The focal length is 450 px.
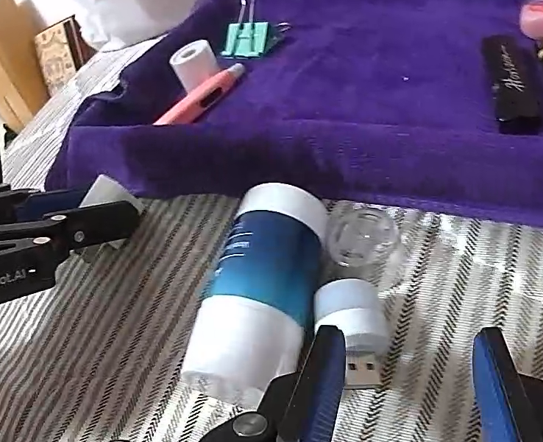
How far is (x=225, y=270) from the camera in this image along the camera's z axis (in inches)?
5.82

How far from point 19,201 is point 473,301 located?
0.230 metres

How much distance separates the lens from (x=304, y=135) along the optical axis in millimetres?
175

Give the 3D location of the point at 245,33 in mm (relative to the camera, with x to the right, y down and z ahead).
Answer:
(-26, -136, 316)

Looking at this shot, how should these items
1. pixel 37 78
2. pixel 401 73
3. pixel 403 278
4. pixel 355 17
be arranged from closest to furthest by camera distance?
pixel 403 278 → pixel 401 73 → pixel 355 17 → pixel 37 78

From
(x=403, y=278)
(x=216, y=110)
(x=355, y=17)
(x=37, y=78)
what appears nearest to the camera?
(x=403, y=278)

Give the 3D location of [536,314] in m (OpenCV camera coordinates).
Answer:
(0.085, 0.032, 0.127)

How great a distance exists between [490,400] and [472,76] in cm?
18.4

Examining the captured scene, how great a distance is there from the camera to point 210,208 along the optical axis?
228 millimetres

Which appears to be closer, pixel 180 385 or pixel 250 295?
pixel 250 295

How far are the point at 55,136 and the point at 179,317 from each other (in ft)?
0.967

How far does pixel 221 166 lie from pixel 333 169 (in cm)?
5.7

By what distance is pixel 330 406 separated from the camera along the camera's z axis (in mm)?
97

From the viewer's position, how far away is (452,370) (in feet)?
0.423

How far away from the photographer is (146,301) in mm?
204

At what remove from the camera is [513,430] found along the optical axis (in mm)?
67

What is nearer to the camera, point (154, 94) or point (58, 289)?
point (58, 289)

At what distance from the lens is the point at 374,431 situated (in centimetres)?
12.7

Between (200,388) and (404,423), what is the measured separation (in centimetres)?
6.6

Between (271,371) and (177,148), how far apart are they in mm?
126

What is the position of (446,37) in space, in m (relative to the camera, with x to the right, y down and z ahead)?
(0.102, -0.115, 0.247)

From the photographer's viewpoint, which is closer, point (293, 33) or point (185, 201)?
point (185, 201)

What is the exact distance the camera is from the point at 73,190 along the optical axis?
242 millimetres
